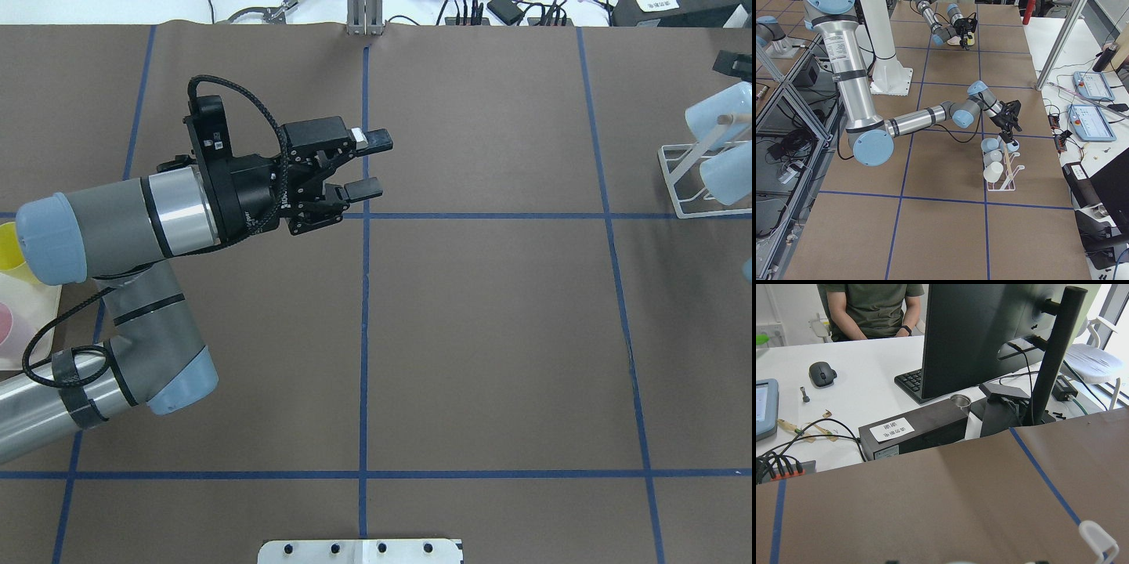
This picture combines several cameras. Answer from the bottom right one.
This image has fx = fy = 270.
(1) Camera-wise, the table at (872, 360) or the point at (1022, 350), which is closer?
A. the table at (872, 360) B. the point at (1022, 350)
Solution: B
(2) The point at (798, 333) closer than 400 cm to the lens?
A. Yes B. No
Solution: A
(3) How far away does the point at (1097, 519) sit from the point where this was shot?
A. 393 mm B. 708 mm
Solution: A
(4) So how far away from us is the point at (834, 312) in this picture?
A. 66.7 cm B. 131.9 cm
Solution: B
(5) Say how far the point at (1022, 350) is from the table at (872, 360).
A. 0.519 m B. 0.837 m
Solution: A
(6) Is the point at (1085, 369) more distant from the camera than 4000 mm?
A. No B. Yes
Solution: A
